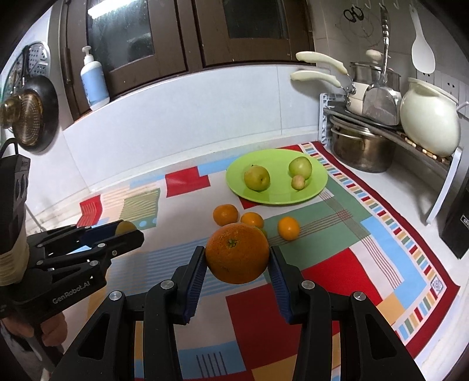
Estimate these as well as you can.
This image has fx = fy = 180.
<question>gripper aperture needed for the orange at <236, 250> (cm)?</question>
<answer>~4.0 cm</answer>
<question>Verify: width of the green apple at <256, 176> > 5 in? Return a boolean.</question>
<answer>False</answer>
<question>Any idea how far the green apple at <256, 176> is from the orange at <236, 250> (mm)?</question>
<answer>~244 mm</answer>
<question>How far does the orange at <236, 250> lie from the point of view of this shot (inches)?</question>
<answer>~4.0 in</answer>
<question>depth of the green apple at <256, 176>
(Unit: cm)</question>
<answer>~33.1 cm</answer>
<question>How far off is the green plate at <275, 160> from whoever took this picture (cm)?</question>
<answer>~43.5 cm</answer>
